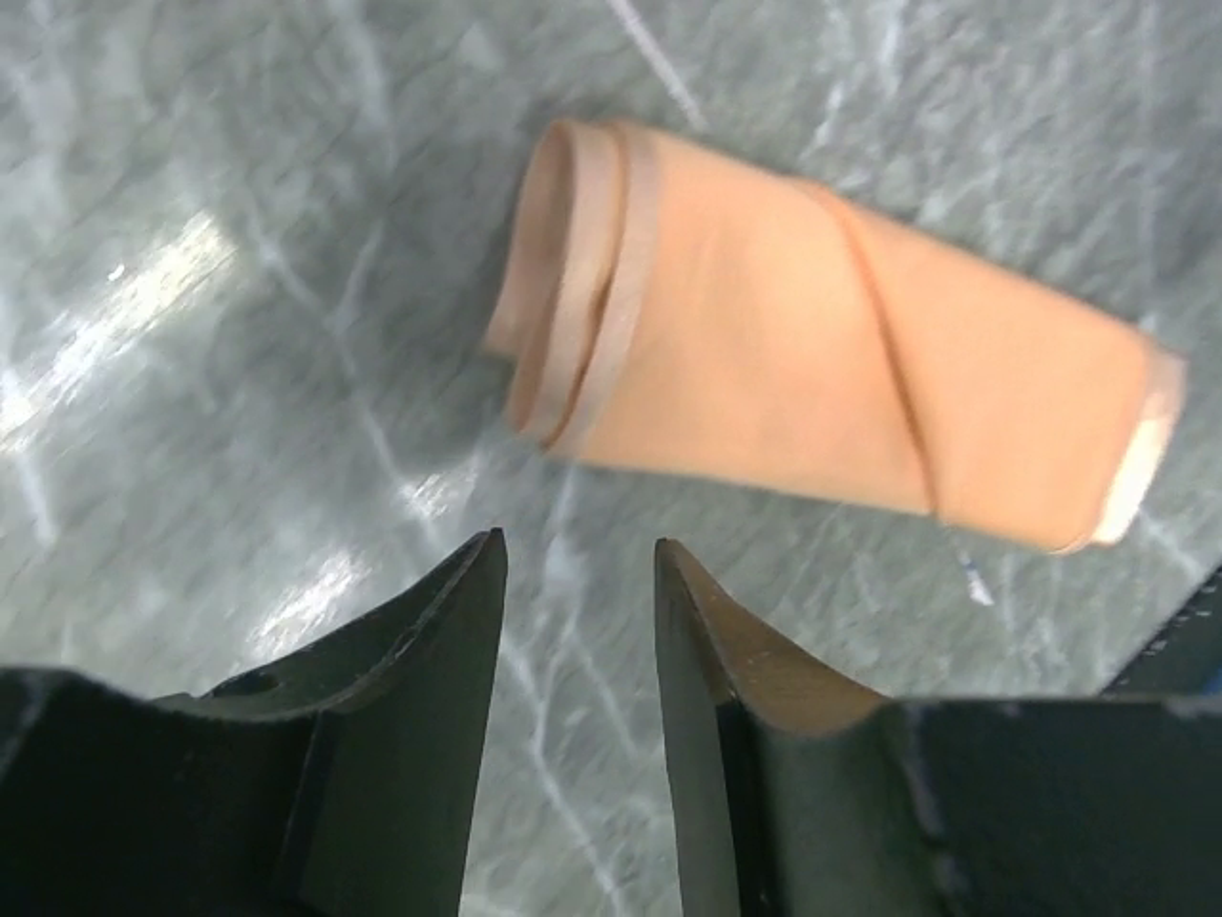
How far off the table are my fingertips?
Approximately 0.070 m
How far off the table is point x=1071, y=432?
Approximately 0.029 m
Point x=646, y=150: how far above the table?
Approximately 0.028 m
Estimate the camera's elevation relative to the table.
Approximately 0.200 m
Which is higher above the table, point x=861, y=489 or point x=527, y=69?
Point x=861, y=489
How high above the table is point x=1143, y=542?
Approximately 0.000 m
